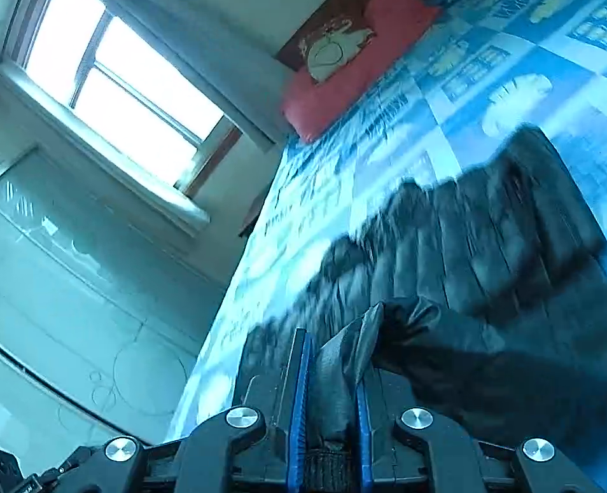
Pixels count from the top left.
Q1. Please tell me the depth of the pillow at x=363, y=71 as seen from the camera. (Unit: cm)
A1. The depth is 140.9 cm.

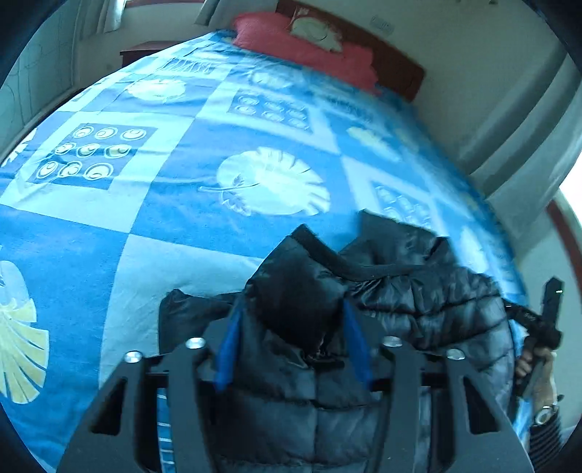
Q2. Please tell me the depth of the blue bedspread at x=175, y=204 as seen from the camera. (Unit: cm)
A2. The depth is 18.1 cm.

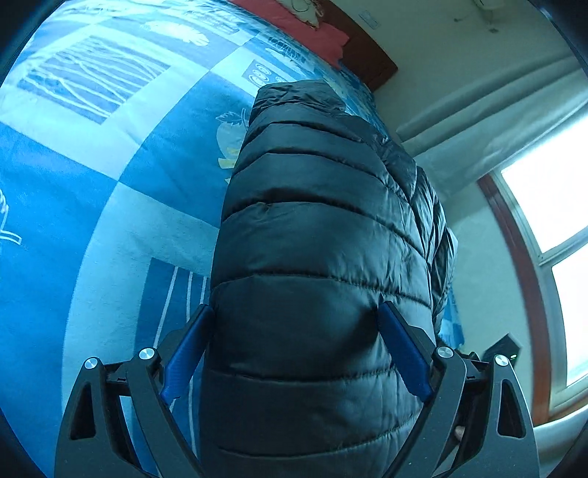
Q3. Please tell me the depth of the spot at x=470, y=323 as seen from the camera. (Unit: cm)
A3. The depth is 53.5 cm.

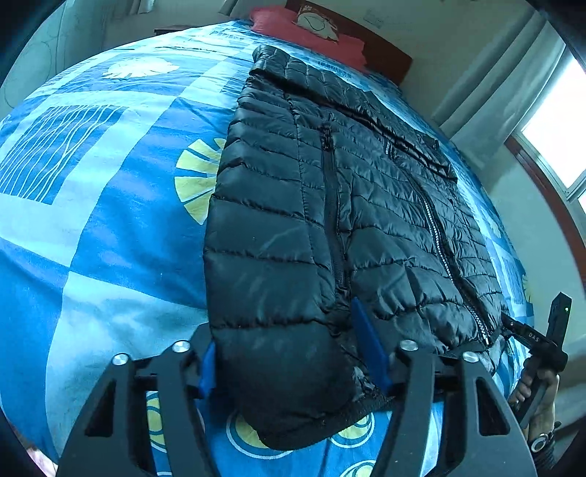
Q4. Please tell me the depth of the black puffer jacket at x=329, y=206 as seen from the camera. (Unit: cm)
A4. The depth is 17.0 cm.

